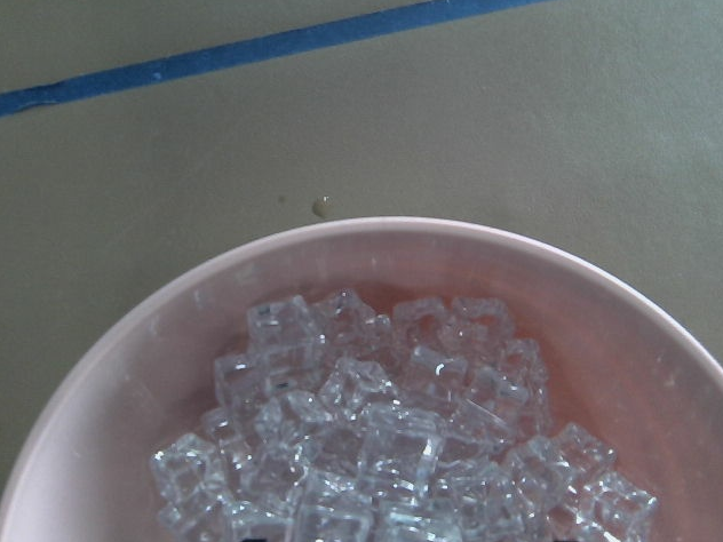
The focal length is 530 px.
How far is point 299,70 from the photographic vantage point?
22.8 cm

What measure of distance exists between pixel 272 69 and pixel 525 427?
177mm

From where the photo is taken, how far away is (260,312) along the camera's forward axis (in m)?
0.175

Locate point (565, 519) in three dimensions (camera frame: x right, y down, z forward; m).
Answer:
(0.070, 0.086, 0.182)

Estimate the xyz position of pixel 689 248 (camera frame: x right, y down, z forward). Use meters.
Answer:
(0.139, -0.009, 0.224)

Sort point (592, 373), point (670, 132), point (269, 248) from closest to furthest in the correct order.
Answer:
point (269, 248) → point (592, 373) → point (670, 132)

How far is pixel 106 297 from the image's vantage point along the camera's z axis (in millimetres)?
230

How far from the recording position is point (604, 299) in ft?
0.473

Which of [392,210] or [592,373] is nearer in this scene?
[592,373]

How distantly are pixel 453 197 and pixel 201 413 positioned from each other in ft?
0.433

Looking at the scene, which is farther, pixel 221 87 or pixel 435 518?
pixel 221 87

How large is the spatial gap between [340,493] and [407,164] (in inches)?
5.23

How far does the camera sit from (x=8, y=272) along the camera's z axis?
231 mm

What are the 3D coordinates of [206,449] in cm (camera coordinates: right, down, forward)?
(-5.5, 6.4, 18.8)

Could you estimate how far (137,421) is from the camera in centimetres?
16.9

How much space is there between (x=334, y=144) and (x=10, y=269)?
152mm

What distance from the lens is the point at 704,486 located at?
0.152 metres

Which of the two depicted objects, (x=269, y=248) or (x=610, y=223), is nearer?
(x=269, y=248)

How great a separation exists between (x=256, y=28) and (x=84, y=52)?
0.251 ft

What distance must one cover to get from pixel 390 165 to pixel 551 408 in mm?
116

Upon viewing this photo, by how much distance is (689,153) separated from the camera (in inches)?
8.81

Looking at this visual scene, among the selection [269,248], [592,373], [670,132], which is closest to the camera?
[269,248]

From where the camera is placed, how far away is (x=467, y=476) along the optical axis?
0.595 ft
